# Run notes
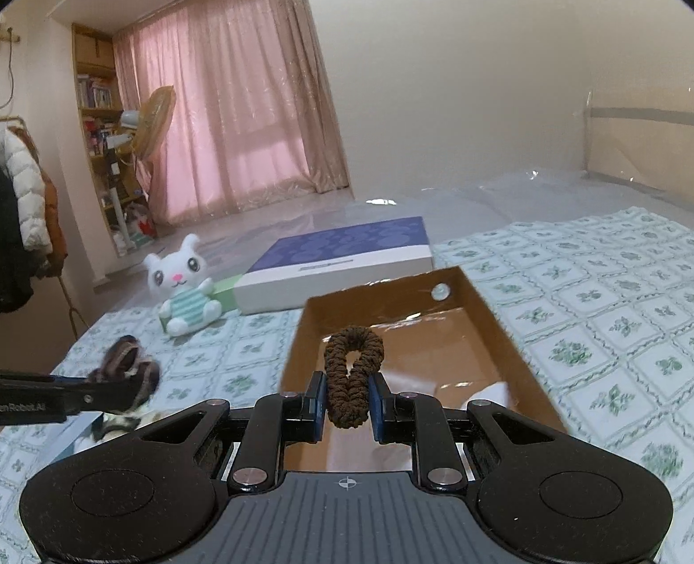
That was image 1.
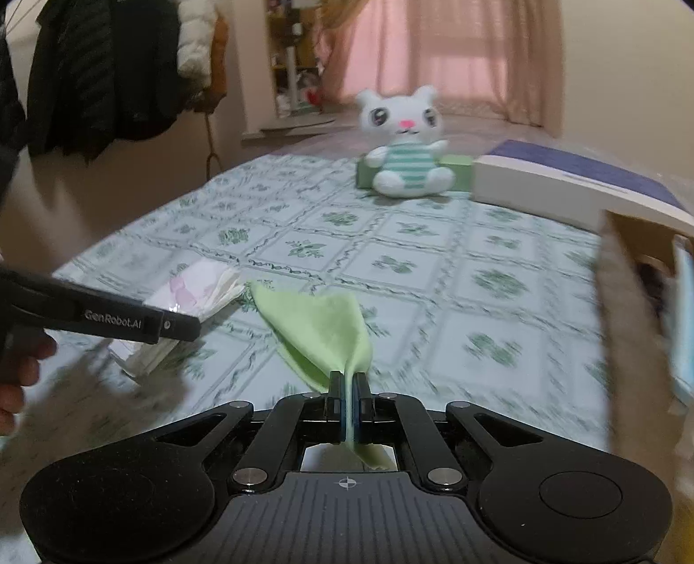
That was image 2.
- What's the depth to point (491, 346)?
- approx. 21.2 centimetres
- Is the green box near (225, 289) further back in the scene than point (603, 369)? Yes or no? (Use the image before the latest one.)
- yes
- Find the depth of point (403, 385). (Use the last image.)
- approx. 19.3 centimetres
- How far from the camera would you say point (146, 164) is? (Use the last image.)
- approx. 116.7 centimetres
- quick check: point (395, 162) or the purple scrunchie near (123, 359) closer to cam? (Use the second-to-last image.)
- the purple scrunchie near (123, 359)
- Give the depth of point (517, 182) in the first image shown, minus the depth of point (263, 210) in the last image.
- 68.8 centimetres
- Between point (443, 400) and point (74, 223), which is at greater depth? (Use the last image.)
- point (74, 223)
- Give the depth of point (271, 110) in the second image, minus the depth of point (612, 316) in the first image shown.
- 134.6 centimetres
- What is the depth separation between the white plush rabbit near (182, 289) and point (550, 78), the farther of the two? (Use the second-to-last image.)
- approx. 59.6 centimetres
